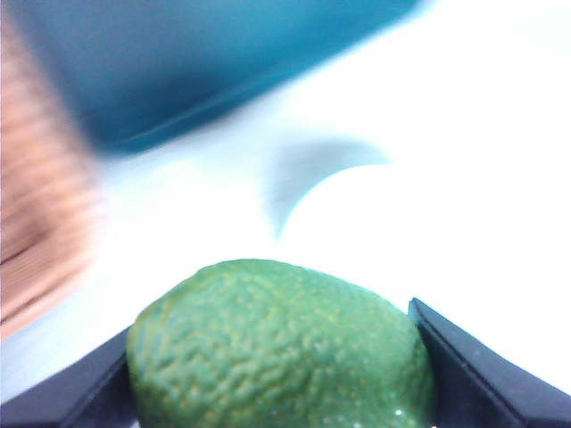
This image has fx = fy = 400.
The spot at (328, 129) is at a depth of 298 millimetres.
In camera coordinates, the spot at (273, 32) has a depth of 285 millimetres.
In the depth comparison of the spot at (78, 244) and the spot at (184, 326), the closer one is the spot at (184, 326).
